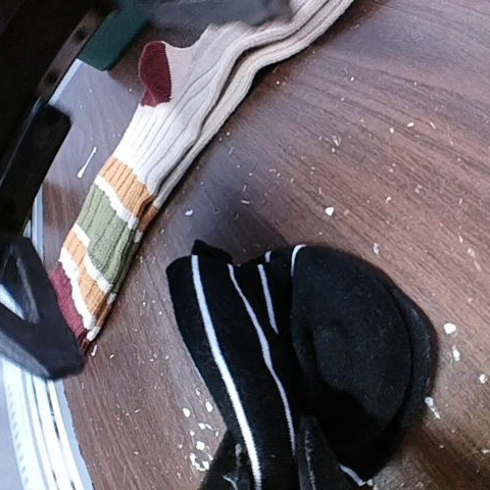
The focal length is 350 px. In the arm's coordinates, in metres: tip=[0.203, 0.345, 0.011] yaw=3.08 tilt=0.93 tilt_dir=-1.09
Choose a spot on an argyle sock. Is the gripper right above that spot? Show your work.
Argyle sock: at (309, 347)
Where the gripper would land: (275, 428)
Offset right in the image ≈ 0.015 m
Offset up in the image ≈ 0.024 m
Image right, in the arm's axes = (cos(yaw), sin(yaw)) = (cos(3.08), sin(3.08)) = (-0.998, 0.062)
Image up, in the arm's axes = (-sin(yaw), cos(yaw)) = (-0.062, -0.998)
Move = offset right × image right + offset up × image up = 0.015 × (-0.998, 0.062) + 0.024 × (-0.062, -0.998) = (-0.016, -0.023) m
Target = tip + move = (0.203, 0.345) + (-0.016, -0.023) = (0.187, 0.322) m
Length of the move = √((-0.016)² + (-0.023)²) = 0.028 m
Lined up (within 0.02 m)? 0.028 ≥ 0.02, so no
